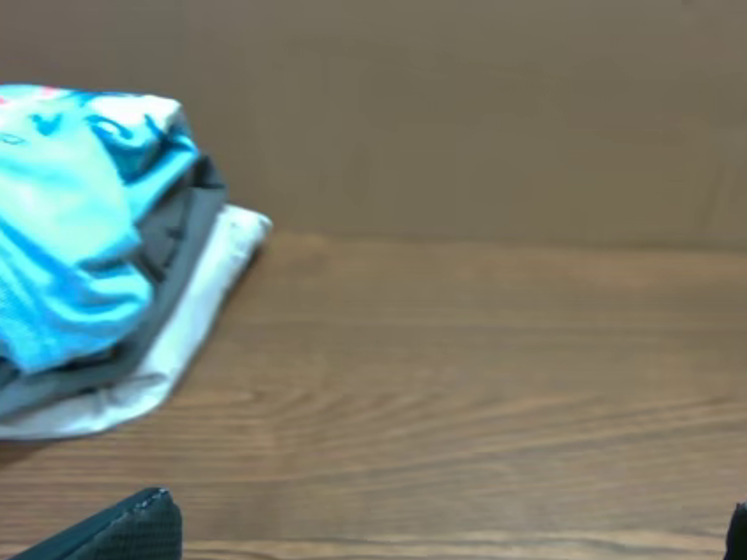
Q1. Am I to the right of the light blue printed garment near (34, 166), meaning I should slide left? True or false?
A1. True.

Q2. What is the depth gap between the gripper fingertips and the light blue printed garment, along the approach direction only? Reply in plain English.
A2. The approach depth from the fingertips to the light blue printed garment is about 25.4 centimetres.

